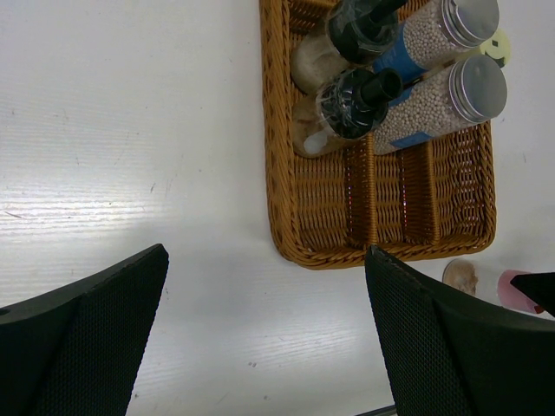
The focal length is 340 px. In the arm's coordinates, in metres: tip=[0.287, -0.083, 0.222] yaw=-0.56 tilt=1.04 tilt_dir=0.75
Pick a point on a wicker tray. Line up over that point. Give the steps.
Wicker tray: pixel (421, 201)
Where the gripper would land: (188, 246)
Gap right in the image ≈ 0.263 m
Gap up in the image ≈ 0.056 m
Image right, in the arm's axes = (cos(yaw), sin(yaw)) = (cos(-0.56), sin(-0.56)) = (0.847, -0.531)
Image up, in the arm's axes = (-sin(yaw), cos(yaw)) = (0.531, 0.847)
Move = gap right × image right + gap up × image up = 0.263 × (0.847, -0.531) + 0.056 × (0.531, 0.847) = (0.252, -0.092) m
Goal = tip + move = (0.287, -0.083) + (0.252, -0.092) = (0.539, -0.175) m
Length of the move = √(0.252² + (-0.092)²) = 0.268 m
Lined up before the move (within 0.02 m)? 0.268 ≥ 0.02, so no
